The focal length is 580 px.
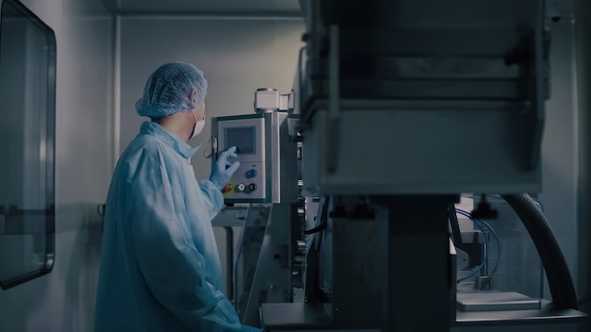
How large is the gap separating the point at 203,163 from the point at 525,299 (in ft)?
7.68

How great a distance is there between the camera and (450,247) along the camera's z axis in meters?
1.45

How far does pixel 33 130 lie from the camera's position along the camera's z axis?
2213mm

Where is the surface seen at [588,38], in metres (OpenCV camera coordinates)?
(1.69, -0.74, 3.35)

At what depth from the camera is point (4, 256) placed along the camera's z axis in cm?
189

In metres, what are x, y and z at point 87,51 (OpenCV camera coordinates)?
(-1.07, -0.59, 3.00)

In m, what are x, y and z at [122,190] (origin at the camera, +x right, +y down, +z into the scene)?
(-0.55, 0.08, 1.86)

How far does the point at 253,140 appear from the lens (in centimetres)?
225

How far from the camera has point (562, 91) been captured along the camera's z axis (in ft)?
12.1

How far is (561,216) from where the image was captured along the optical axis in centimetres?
361

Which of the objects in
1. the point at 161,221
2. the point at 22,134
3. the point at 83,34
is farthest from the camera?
the point at 83,34

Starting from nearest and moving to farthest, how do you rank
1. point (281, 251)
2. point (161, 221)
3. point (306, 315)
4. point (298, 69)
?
point (298, 69)
point (306, 315)
point (161, 221)
point (281, 251)

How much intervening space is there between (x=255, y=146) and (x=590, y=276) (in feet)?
7.63

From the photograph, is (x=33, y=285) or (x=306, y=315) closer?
(x=306, y=315)

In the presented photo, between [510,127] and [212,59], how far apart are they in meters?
2.87

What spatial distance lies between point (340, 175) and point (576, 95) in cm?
323

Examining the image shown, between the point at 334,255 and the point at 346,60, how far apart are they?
561mm

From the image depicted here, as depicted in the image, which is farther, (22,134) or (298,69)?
(22,134)

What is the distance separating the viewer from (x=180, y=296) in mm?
1749

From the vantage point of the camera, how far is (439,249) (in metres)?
1.11

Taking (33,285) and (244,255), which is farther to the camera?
(244,255)

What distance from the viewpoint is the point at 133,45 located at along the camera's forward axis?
3.61m

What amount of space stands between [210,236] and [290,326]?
2.34ft
